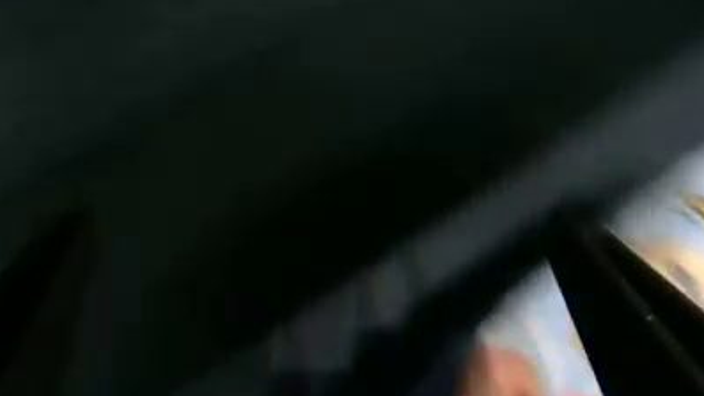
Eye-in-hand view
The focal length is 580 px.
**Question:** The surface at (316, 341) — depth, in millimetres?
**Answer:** 282 millimetres

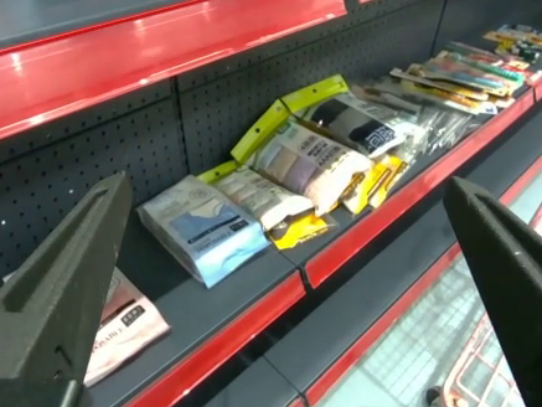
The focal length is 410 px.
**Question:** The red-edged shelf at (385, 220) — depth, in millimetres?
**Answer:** 734 millimetres

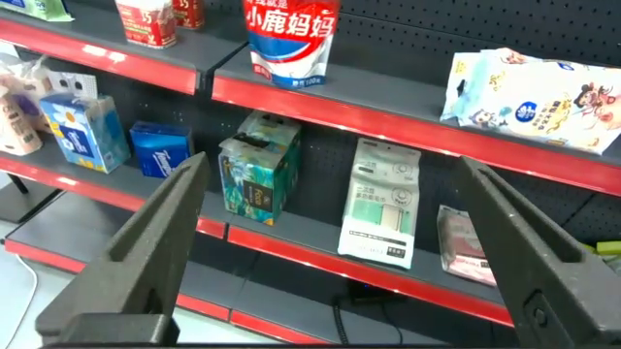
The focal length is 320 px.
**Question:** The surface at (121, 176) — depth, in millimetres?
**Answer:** 965 millimetres

